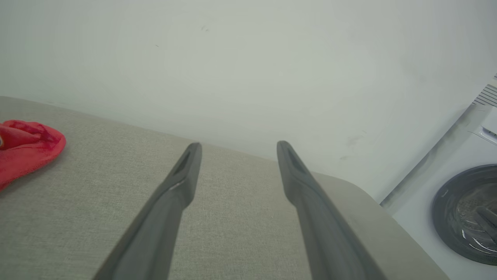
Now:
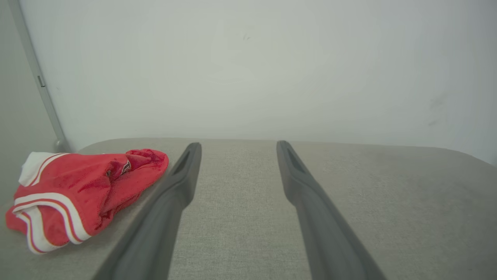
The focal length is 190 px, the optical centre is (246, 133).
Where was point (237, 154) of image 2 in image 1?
[159, 152]
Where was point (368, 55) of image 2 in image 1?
[311, 86]
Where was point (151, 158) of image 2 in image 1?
[41, 137]
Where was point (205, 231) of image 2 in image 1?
[88, 245]
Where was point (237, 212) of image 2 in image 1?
hidden
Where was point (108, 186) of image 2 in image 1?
out of view
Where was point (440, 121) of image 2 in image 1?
[351, 157]
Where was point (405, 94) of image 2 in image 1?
[331, 129]
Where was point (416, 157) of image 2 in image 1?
[326, 186]
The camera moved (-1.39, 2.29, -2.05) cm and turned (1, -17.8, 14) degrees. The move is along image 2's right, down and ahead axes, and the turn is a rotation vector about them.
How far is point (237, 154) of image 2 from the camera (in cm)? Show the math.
Same point in image 1: (159, 152)
Lens distortion: small
Without the rotation = (159, 152) rotated by (-1, 17.8, -14) degrees = (229, 166)
Parallax in y = 166 - 154 = 12 px
Pixels from centre = 166 - 133 = 33 px
Depth = (focal length · move down - pixels from centre · move ahead) / parallax = (190 · 2.29 - 33 · (-2.05)) / 12 = (435.1 - (-67.65)) / 12 = 502.75 / 12 = 41.9 cm
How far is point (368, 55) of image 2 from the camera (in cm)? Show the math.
Same point in image 1: (311, 86)
Lens distortion: small
Without the rotation = (311, 86) rotated by (-1, 17.8, -14) degrees = (370, 58)
Parallax in y = 58 - 55 = 3 px, too small to triangulate
Depth ≈ 60.4 cm
